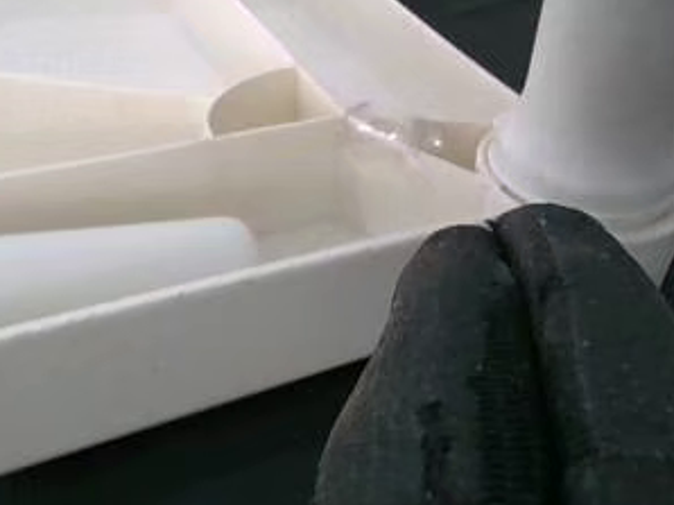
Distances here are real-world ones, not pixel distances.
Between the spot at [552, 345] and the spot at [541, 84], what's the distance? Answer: 151 mm
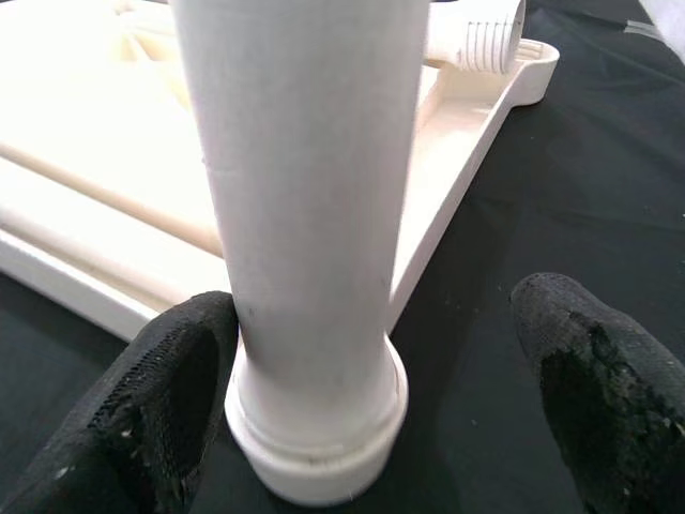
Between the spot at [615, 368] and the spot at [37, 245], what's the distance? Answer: 182 mm
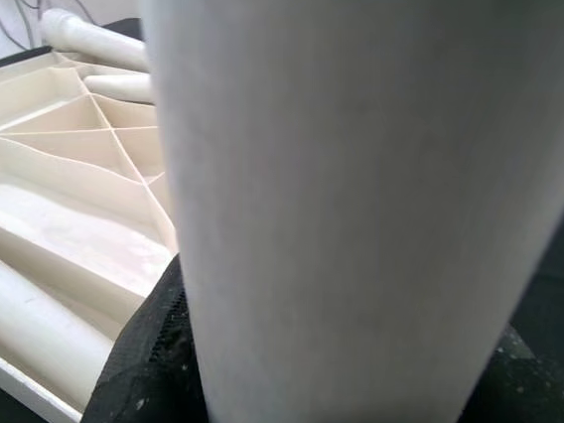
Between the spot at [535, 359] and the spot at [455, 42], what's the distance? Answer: 53 mm
